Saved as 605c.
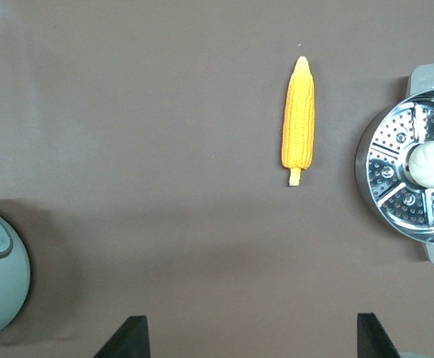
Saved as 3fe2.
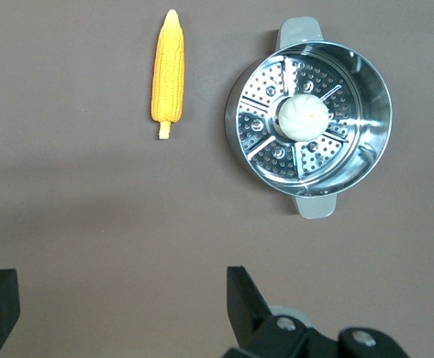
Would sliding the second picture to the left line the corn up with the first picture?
no
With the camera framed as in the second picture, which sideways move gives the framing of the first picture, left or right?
left
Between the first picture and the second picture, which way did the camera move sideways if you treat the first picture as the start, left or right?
right
